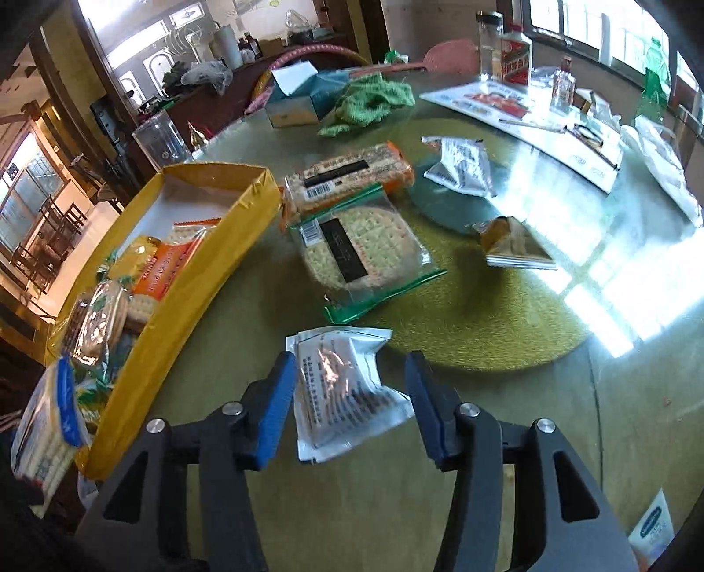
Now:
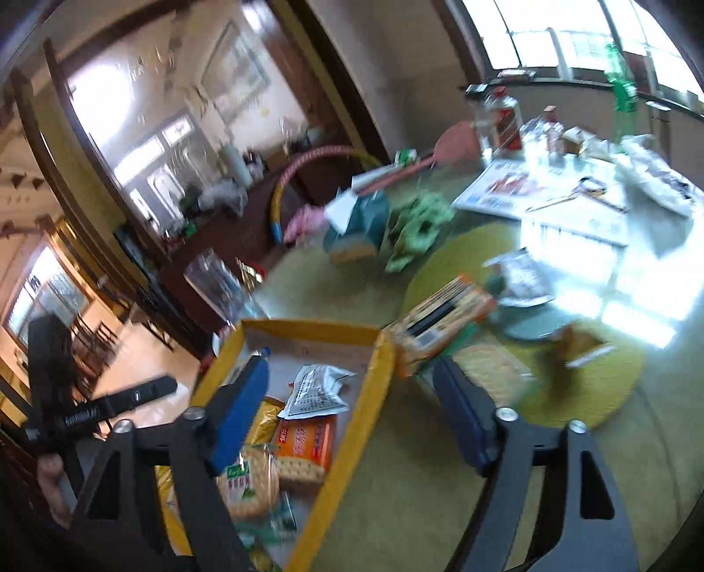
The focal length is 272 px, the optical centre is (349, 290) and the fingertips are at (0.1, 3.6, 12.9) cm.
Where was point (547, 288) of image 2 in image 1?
[489, 184]
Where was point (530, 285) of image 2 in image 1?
[468, 173]
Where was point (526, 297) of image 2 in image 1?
[459, 182]
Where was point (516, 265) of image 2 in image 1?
[460, 150]
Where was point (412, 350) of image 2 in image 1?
[299, 199]
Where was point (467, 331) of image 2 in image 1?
[368, 193]
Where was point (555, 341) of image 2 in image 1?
[480, 234]
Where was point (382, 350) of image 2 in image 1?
[263, 189]
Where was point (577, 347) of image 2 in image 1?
[506, 244]
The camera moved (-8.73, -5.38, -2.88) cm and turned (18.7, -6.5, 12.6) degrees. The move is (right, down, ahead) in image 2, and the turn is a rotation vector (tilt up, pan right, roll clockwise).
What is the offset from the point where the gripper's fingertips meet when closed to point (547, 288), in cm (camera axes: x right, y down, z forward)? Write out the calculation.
Same point in image 1: (489, 184)
Lens distortion: too large to triangulate
Depth by eye ≈ 24.9 cm
Right of the camera ≈ 22.6 cm
Down from the camera ≈ -0.2 cm
From the fingertips = (right, down, depth) - fingertips = (22.6, -0.2, 24.9) - (0.1, 3.6, 12.9) = (22.5, -3.8, 12.0) cm
Between the fingers? no
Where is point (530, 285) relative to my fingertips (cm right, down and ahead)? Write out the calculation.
Same point in image 1: (468, 173)
Lens distortion: too large to triangulate
Depth by eye ≈ 26.0 cm
Right of the camera ≈ 20.7 cm
Down from the camera ≈ -0.6 cm
From the fingertips = (right, down, depth) - fingertips = (20.7, -0.6, 26.0) - (0.1, 3.6, 12.9) = (20.6, -4.2, 13.1) cm
Between the fingers? no
